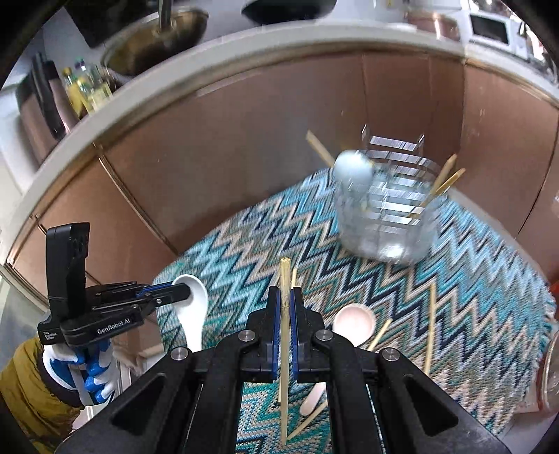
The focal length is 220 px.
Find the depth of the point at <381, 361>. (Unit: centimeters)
6.3 centimeters.
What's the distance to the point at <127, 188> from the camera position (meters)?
0.325 meters.
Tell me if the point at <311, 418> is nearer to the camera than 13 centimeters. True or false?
False.
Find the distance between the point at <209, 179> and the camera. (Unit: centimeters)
39.5 centimeters.
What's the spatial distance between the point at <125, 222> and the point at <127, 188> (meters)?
0.078 meters.
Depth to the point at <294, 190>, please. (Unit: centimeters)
45.2 centimeters.
